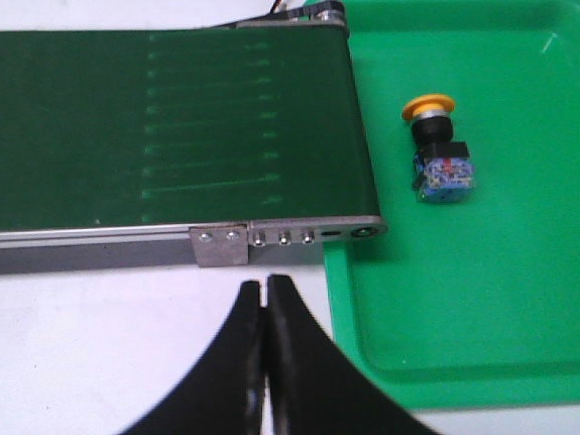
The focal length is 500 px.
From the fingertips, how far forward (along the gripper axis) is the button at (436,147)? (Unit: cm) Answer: 24.0
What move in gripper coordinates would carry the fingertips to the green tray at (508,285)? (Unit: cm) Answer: right by 16.1, down by 11.3 and forward by 19.4
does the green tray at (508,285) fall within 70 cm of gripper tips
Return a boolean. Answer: True
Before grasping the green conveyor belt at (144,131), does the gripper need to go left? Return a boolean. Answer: True
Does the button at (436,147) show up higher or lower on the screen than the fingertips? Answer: Higher
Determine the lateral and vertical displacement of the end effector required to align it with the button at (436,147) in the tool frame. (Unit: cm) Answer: right by 11.8 and down by 3.0
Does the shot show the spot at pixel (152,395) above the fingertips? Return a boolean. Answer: False
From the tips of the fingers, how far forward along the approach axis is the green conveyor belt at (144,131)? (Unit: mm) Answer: 198
